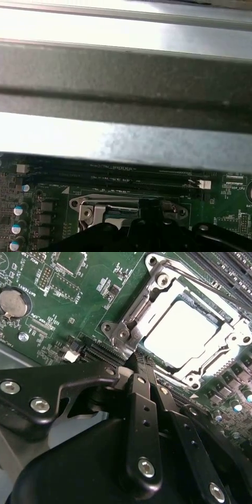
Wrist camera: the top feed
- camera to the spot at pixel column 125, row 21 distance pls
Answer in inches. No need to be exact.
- About 9 in
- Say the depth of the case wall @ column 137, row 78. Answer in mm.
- About 35 mm
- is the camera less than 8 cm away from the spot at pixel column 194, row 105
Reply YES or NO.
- YES
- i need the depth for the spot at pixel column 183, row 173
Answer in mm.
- About 178 mm
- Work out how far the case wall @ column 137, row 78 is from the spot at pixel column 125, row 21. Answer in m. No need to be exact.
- About 0.21 m
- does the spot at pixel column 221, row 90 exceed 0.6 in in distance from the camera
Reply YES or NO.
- YES
